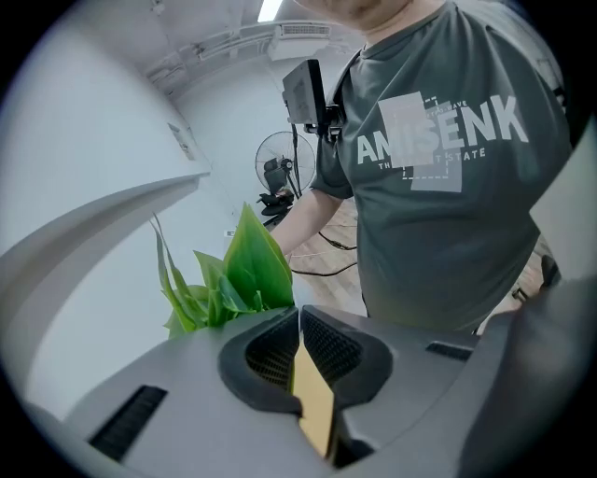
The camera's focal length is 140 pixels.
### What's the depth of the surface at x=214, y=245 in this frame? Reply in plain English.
The surface at x=214, y=245 sits 52.8 in from the camera.

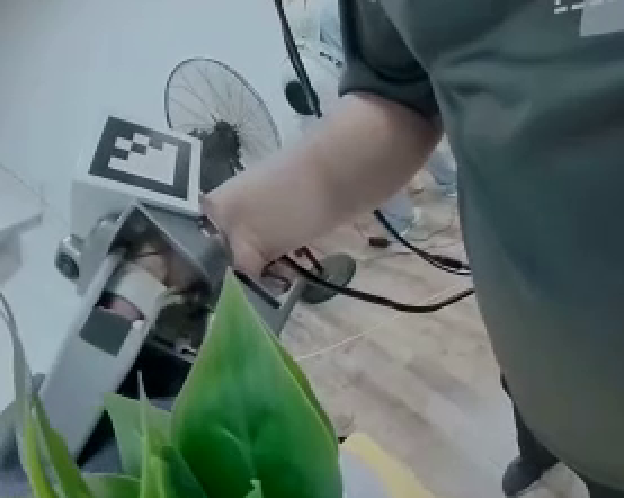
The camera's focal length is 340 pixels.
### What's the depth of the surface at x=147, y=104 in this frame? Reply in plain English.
The surface at x=147, y=104 sits 92.0 in from the camera.

